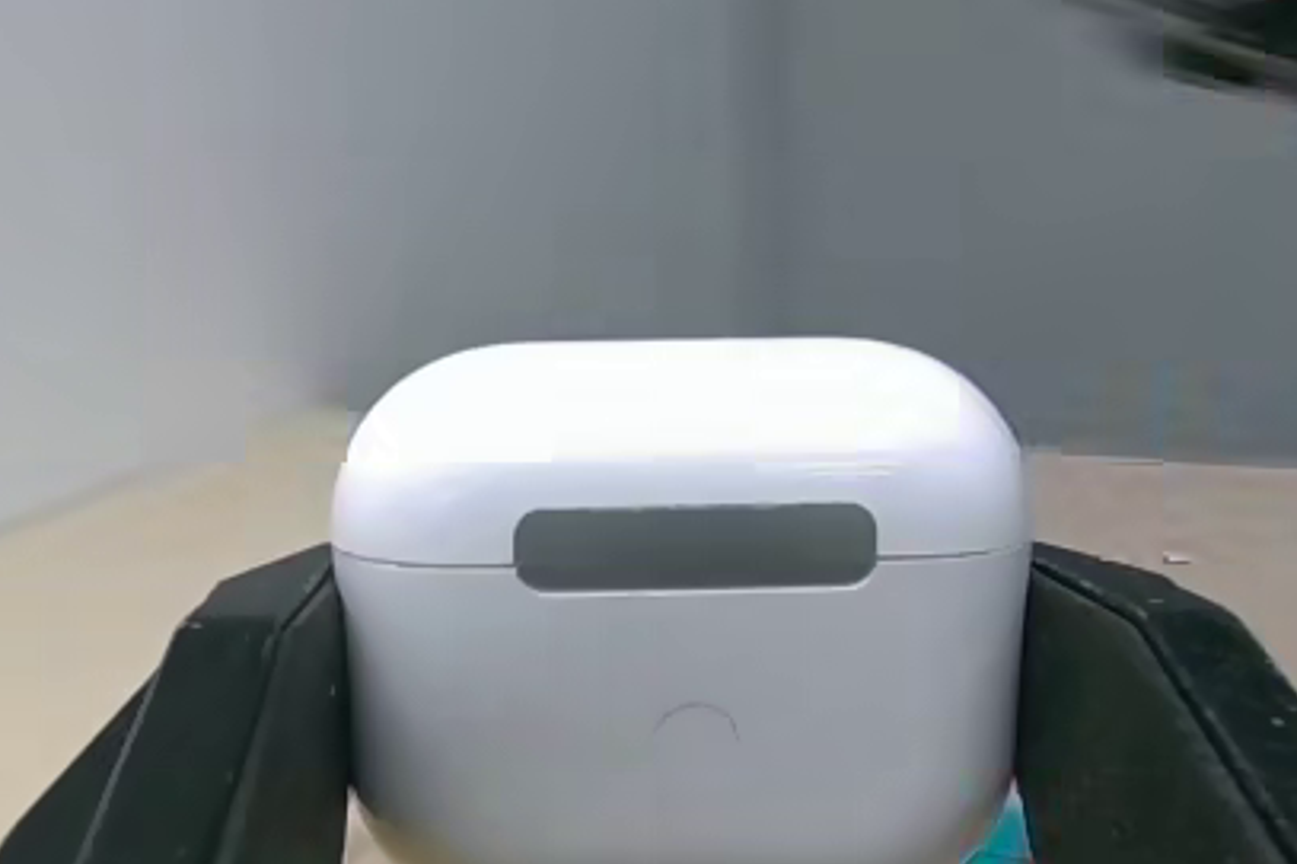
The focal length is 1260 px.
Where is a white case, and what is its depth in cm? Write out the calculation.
Location: (683, 594)
Endpoints: (350, 632), (1022, 622)
Size in the image = sqrt((1022 - 350)^2 + (632 - 622)^2) = 672 px
True size ≈ 4.8 cm
Depth = focal length * true size / size in the image = 1260 * 4.8 / 672 = 9.0 cm
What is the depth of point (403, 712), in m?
0.09
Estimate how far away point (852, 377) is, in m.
0.09
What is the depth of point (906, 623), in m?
0.09
